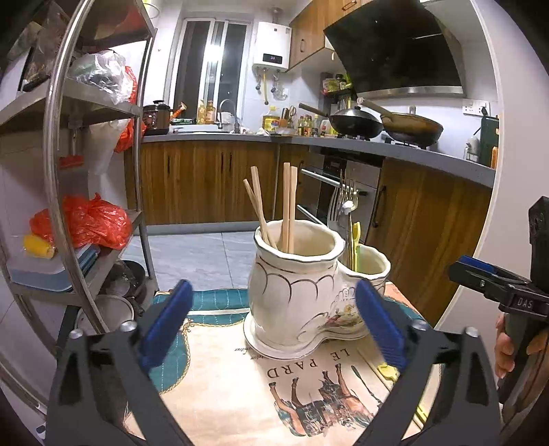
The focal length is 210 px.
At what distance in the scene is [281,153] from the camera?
1.527m

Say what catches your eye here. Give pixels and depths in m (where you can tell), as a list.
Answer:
- horse-print cloth (237, 381): 0.185 m
- smaller cup (372, 266): 0.249 m
- steel shelf rack (53, 144)

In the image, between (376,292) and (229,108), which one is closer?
(376,292)

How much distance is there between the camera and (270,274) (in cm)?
17.8

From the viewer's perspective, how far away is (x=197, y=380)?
176 millimetres

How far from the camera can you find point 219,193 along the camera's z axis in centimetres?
156.9

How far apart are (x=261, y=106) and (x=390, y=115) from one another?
1.500m

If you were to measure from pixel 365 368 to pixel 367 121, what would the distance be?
3.841 ft

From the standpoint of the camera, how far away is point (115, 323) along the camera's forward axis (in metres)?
0.489

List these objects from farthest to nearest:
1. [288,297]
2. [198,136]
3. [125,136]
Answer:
[198,136], [125,136], [288,297]

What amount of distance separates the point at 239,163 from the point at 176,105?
106.6 centimetres

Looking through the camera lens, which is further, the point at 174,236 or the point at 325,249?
the point at 174,236

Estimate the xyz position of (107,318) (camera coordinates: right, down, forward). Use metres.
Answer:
(-0.544, 0.308, 0.487)

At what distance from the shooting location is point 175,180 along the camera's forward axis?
56.20 inches

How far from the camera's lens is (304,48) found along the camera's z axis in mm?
1330

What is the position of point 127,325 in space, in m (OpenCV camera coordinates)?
(-0.058, 0.040, 0.063)

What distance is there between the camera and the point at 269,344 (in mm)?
214

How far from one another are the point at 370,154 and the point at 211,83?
1.867 m
